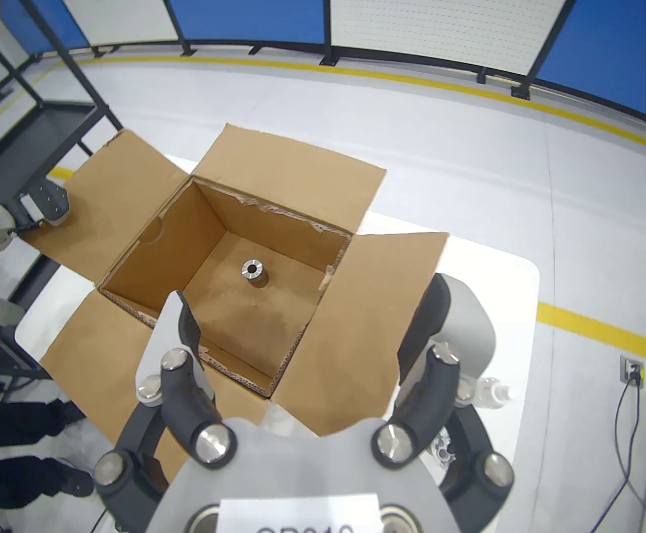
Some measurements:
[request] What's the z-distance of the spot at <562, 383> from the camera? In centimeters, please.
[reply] 86.1 cm from the camera.
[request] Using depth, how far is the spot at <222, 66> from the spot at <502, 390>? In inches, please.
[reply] My estimate is 116.0 in.
